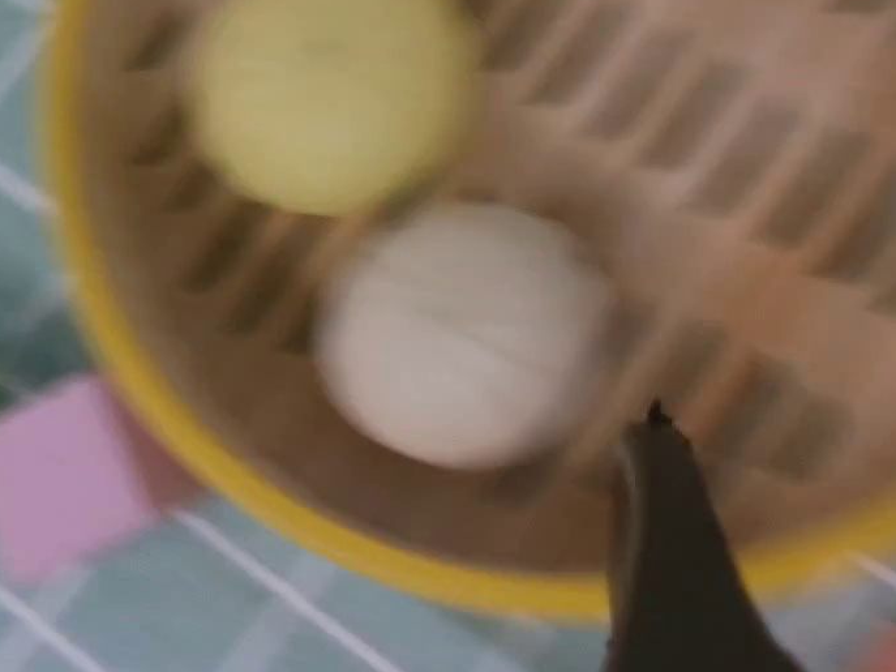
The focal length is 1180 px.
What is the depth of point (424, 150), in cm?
23.3
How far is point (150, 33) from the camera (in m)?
0.27
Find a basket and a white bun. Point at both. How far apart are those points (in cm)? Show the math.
Basket: pixel (125, 363), depth ≈ 22.7 cm
White bun: pixel (462, 336), depth ≈ 21.3 cm
Difference in the image plane ≈ 6.4 cm
Depth difference = 22.7 − 21.3 = 1.4 cm
Straight-line distance = √(difference in the image plane² + depth difference²) = √(6.4² + 1.4²) = 6.6 cm
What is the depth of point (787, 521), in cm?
22.5
